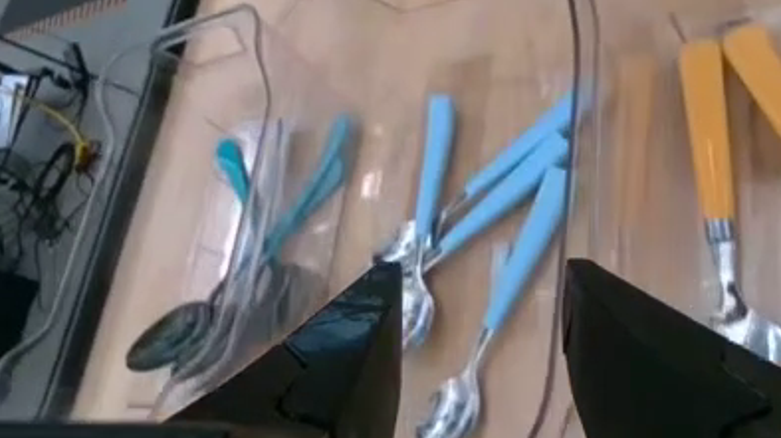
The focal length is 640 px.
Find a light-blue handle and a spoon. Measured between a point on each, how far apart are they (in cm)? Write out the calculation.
Light-blue handle: pixel (542, 220), depth ≈ 33.1 cm
Spoon: pixel (445, 427), depth ≈ 31.2 cm
Offset across the image ≈ 11.2 cm
Depth offset = 33.1 − 31.2 = 1.9 cm
Total distance = √(offset across the image² + depth offset²) = √(11.2² + 1.9²) = 11.4 cm
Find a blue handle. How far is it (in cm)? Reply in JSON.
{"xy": [441, 115], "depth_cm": 39.3}
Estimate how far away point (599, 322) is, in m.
0.085
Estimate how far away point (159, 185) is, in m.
0.565
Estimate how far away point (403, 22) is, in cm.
46.2
